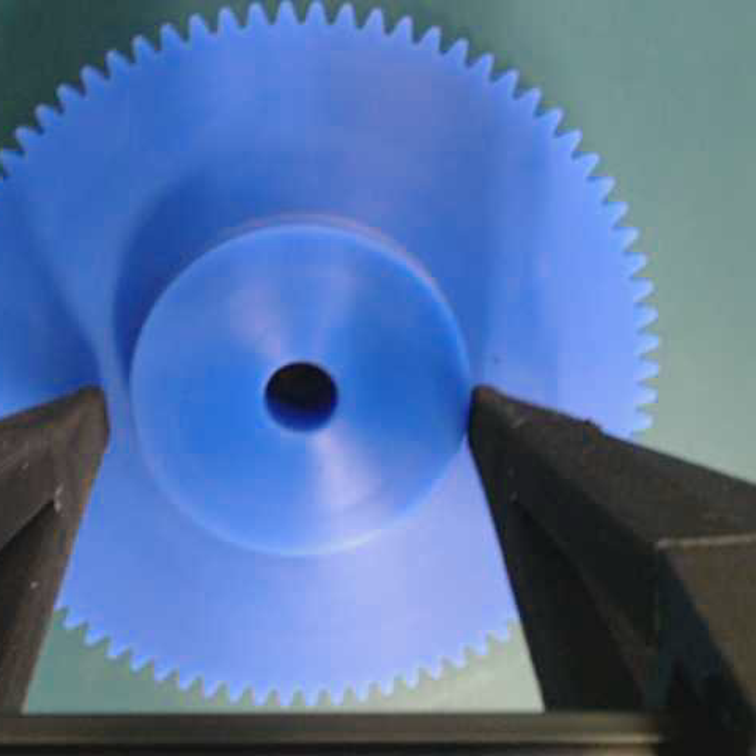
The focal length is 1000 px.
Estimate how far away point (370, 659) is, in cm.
17.8
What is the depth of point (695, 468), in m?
0.116
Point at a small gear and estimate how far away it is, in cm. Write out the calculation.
Pixel: (295, 355)
Opposite edges: (88, 638), (472, 65)
Size in the image = sqrt((472 - 88)**2 + (638 - 65)**2) = 690 px
Actual size ~ 11.5 cm
Depth = focal length * actual size / size in the image = 1000 * 11.5 / 690 = 16.7 cm
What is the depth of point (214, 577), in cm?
17.1
